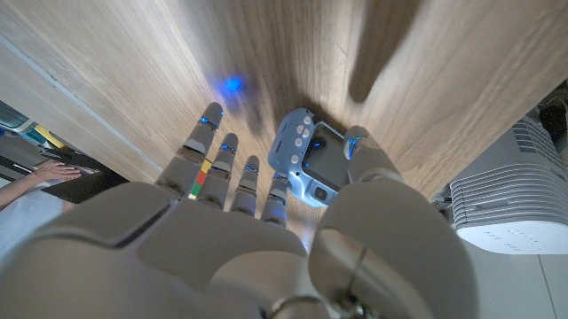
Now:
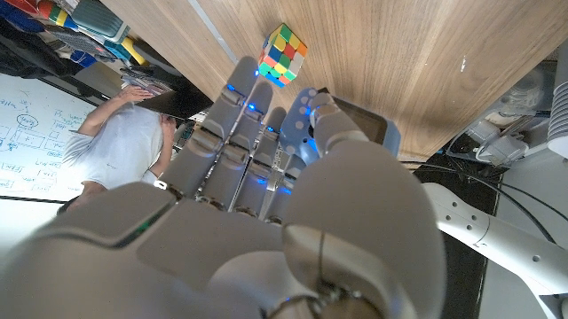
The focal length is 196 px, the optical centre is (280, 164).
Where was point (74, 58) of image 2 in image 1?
out of view
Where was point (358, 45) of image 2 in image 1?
[266, 176]
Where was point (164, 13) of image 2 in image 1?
[72, 121]
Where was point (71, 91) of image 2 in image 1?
out of view
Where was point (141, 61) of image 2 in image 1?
[60, 145]
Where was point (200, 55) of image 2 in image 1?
[119, 155]
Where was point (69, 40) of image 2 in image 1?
out of view
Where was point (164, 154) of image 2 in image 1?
hidden
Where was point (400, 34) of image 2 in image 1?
hidden
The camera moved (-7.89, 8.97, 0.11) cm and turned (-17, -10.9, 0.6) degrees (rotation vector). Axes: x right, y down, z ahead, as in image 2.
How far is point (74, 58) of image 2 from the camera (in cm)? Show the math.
In image 1: out of view, so can't triangulate
Depth ≈ 106.0 cm
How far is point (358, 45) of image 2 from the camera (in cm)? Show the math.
In image 1: (266, 176)
Lens distortion: small, but non-square pixels can throw off triangulation
Depth ≈ 28.7 cm
